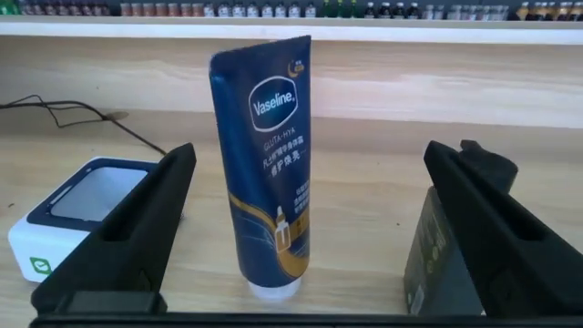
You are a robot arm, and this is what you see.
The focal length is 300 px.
From the viewpoint, the white scanner box seen at (78, 214) is farther than the tall blue tube seen at (265, 164) by approximately 0.087 metres.
From the viewpoint, point (219, 195) is farther than point (79, 312) by approximately 0.323 metres.
From the viewpoint, point (69, 52) is farther than the dark green pump bottle seen at (426, 264) by approximately 0.392 metres.
From the viewpoint, point (514, 115) is farther than point (56, 280) by approximately 0.493 metres.
Along the camera's viewing axis, point (193, 79) is 0.598 metres out.
As far as I can tell, point (53, 56) is 0.602 metres from the camera.
